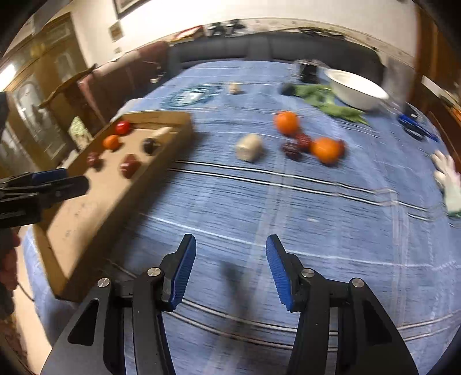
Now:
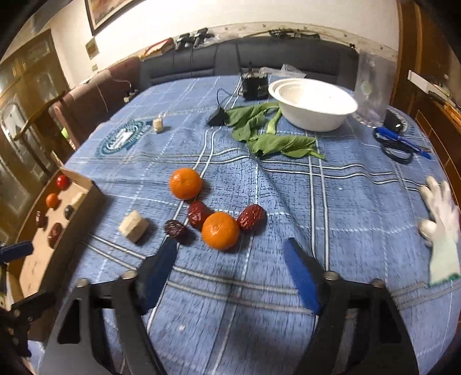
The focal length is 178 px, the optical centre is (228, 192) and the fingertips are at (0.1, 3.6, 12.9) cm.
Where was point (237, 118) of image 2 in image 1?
[301, 91]
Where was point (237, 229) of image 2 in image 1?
[338, 150]
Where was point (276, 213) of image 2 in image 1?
[355, 146]
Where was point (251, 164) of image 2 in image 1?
[329, 119]
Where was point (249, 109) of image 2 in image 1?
[309, 87]
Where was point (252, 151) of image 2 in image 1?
[324, 113]
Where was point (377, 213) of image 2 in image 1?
[407, 160]
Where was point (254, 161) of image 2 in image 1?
[330, 118]
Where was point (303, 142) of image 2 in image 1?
[357, 113]
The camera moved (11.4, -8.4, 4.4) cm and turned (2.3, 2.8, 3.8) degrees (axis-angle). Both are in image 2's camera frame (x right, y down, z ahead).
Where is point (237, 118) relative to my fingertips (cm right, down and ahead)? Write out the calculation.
In image 1: (301, 91)
Lens distortion: too large to triangulate
Estimated depth ~ 27.2 cm
Right of the camera ~ 1.4 cm
Down from the camera ~ -12.0 cm
From the fingertips = (right, down, depth) - fingertips = (1.4, -12.0, 27.2) - (0.1, 3.6, 12.9) = (1.3, -15.6, 14.3) cm
If I closed now, would that point be between the fingertips? no
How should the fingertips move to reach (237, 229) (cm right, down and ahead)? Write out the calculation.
In image 1: (338, 150)
Lens distortion: too large to triangulate
Estimated depth ~ 14.3 cm
Right of the camera = (x - centre x) * depth / focal length = (237 - 228) * 14.3 / 178 = 0.7 cm
Down from the camera = (y - centre y) * depth / focal length = (229 - 192) * 14.3 / 178 = 3.0 cm
From the fingertips = (right, down, depth) - fingertips = (0.7, 3.0, 14.3) - (0.1, 3.6, 12.9) = (0.6, -0.6, 1.4) cm
If I closed now, would that point be between the fingertips? maybe
